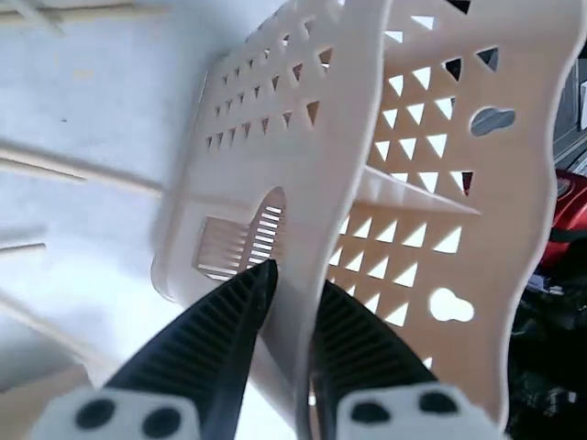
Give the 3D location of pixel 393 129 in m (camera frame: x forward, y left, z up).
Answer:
(0.252, -0.064, 0.052)

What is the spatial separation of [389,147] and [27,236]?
0.672 feet

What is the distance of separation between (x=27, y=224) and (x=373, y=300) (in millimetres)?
189

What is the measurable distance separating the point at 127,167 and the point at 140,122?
0.026 m

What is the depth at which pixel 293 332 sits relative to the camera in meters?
0.113

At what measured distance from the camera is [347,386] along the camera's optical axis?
82 mm

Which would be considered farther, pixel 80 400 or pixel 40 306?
pixel 40 306

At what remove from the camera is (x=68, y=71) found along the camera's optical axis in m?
0.207

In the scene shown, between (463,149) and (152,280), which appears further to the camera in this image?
(152,280)

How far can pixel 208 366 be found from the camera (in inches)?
3.49

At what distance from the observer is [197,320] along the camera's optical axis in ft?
0.336

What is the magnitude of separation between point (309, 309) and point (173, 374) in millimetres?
39

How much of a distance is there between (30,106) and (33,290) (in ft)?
0.305

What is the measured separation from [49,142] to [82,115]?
2.0cm

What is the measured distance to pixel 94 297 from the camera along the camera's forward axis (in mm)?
236

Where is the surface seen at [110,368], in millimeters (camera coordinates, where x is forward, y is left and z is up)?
(249, 105, -91)

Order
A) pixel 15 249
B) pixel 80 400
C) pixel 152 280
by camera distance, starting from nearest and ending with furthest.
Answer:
pixel 80 400 < pixel 15 249 < pixel 152 280

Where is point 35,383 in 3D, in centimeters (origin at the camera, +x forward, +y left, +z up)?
(22.3, 13.5, -9.0)

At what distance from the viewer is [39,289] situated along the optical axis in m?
0.219

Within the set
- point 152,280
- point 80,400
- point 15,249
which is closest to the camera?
point 80,400

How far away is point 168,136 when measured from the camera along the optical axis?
0.791 feet

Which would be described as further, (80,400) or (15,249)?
(15,249)

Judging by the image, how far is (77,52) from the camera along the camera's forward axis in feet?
0.680
